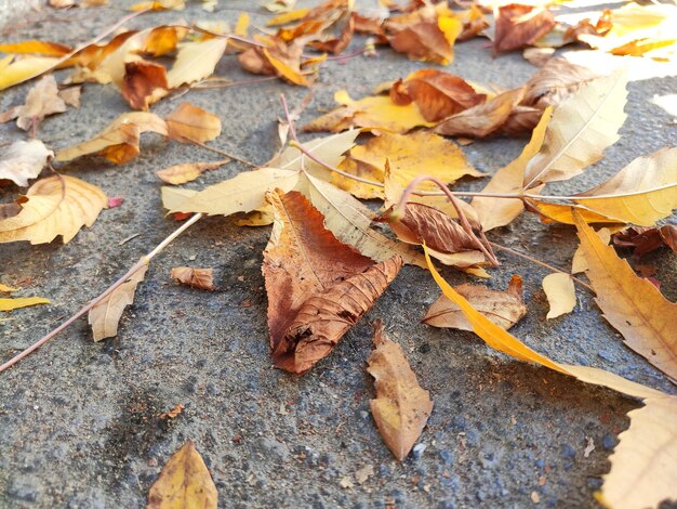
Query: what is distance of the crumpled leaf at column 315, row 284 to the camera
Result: Depth: 332 millimetres.
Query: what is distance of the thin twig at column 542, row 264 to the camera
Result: Depth: 350 millimetres.
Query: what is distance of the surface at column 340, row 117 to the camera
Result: Depth: 449 millimetres.
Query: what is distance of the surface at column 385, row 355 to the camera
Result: Depth: 317 millimetres.
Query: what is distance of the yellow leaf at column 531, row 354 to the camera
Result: Depth: 293 millimetres.
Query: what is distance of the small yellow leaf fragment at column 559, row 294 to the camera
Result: Depth: 332 millimetres.
